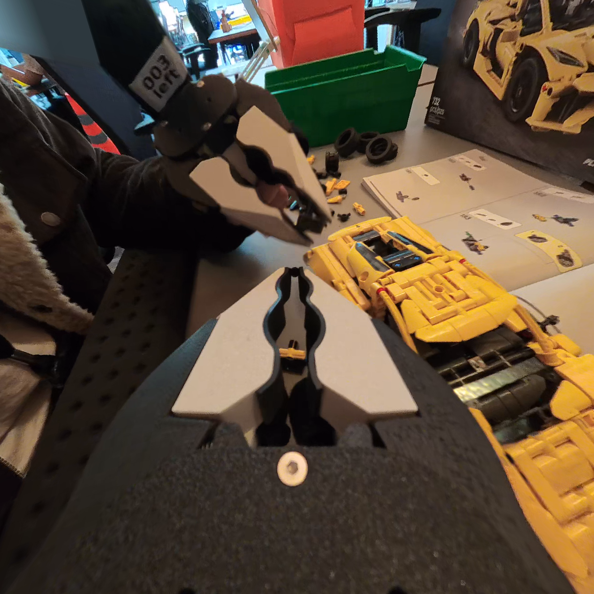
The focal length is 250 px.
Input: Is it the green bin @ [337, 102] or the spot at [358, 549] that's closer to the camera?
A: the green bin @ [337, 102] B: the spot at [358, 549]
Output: B
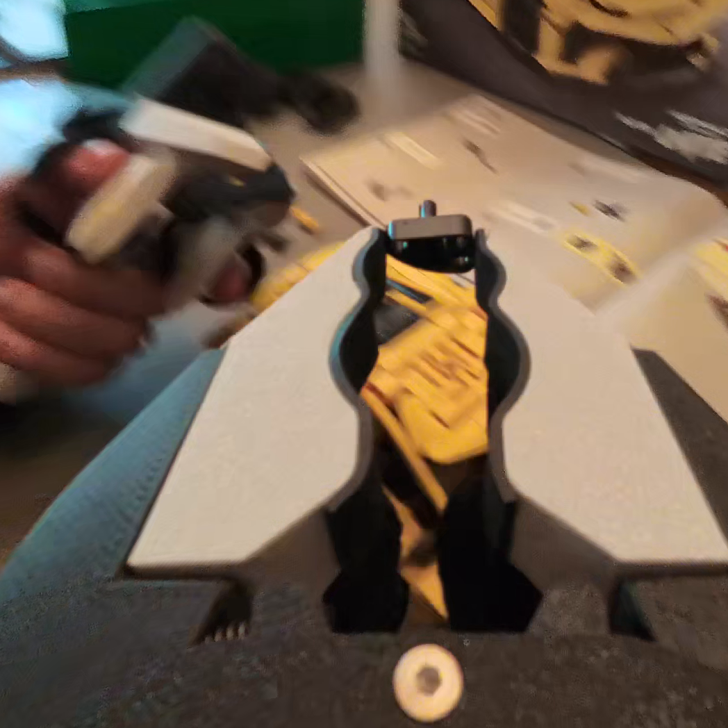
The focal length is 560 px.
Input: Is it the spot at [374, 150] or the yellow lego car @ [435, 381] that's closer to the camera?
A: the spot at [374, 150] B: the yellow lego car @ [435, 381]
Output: B
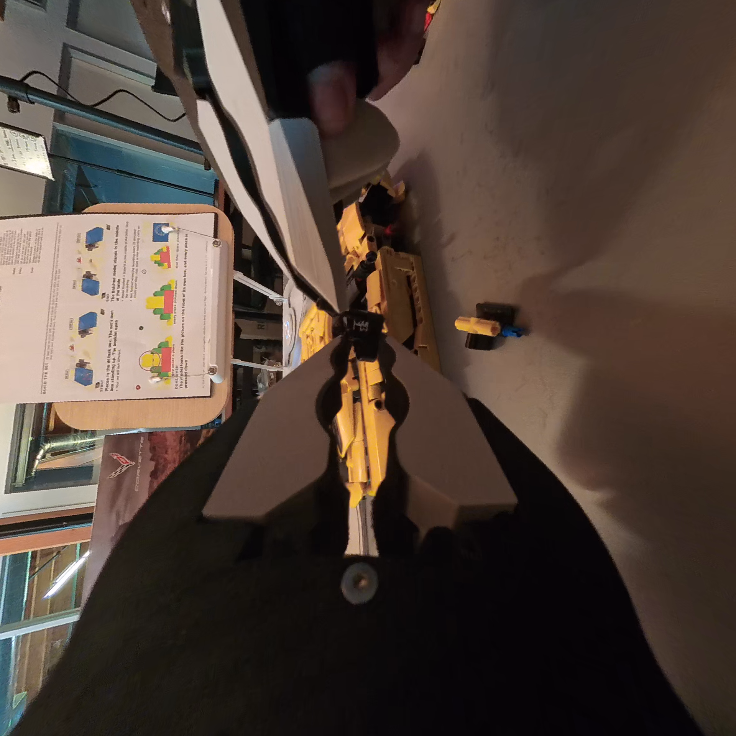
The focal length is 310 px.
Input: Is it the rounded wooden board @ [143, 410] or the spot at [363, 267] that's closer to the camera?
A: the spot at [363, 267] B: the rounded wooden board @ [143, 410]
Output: A
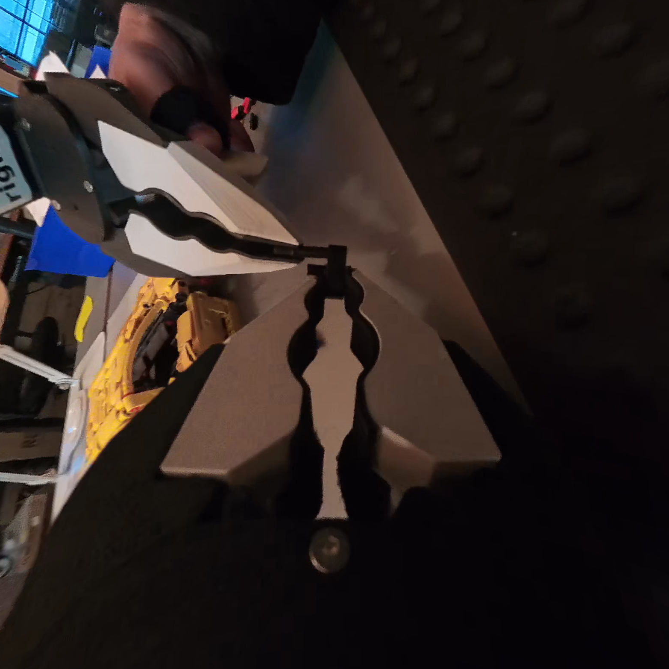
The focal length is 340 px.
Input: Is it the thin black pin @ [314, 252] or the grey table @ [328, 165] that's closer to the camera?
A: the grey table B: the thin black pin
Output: B
